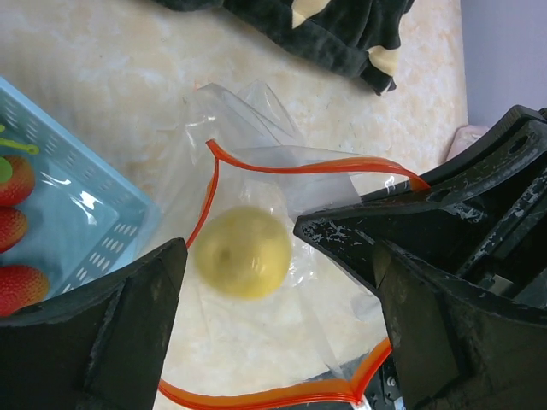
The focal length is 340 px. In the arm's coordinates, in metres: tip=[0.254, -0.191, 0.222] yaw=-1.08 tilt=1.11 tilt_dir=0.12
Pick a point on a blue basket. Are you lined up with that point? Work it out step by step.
Blue basket: pixel (90, 218)
Going straight down, the gripper lands at: (154, 246)
Offset right in the picture ~ -0.057 m
Offset up in the picture ~ 0.025 m
Picture right, in the arm's axes = (cos(yaw), sin(yaw)) = (cos(-1.08), sin(-1.08)) = (0.471, -0.882)
Picture up, in the arm's axes = (-sin(yaw), cos(yaw)) = (0.882, 0.471)
Move = offset right * picture right + offset up * picture up = -0.057 * (0.471, -0.882) + 0.025 * (0.882, 0.471) = (-0.005, 0.062) m
New position = tip + move = (0.254, -0.191) + (-0.005, 0.062) = (0.249, -0.129) m
Distance to move = sqrt((-0.005)**2 + 0.062**2) = 0.062 m
Lined up (within 0.02 m)? 0.062 >= 0.02, so no
